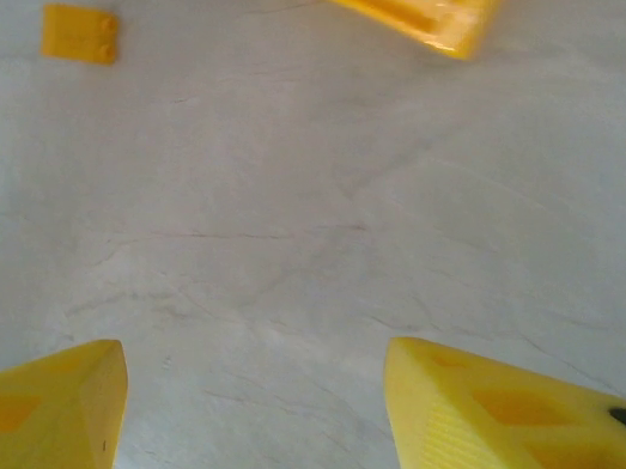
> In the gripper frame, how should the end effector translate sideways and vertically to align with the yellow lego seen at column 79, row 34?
10.6 cm to the left and 2.9 cm up
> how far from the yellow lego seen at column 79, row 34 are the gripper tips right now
about 25.8 cm
